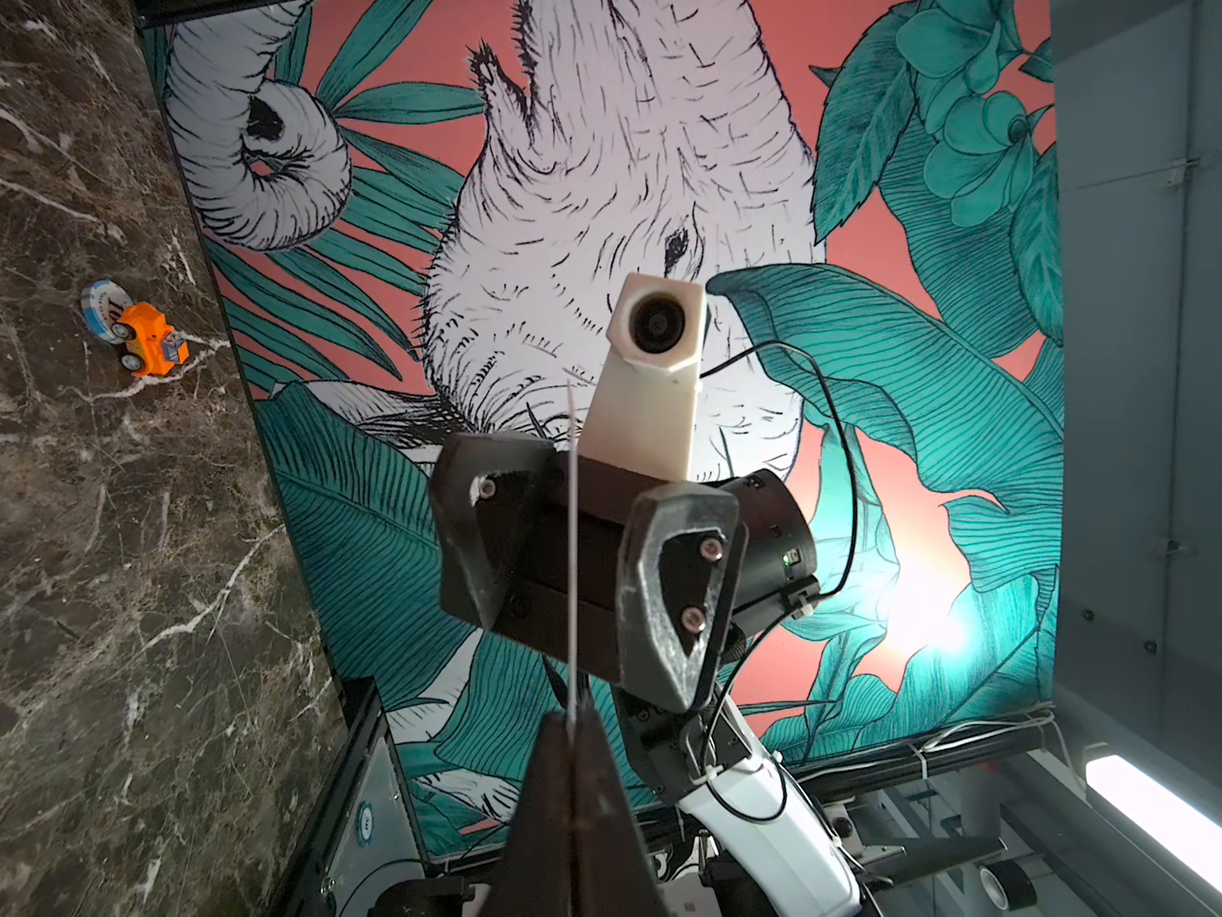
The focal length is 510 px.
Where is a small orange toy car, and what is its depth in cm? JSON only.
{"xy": [157, 351], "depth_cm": 36.7}
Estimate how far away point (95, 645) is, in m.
0.30
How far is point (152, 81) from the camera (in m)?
0.46
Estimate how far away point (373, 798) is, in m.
0.60
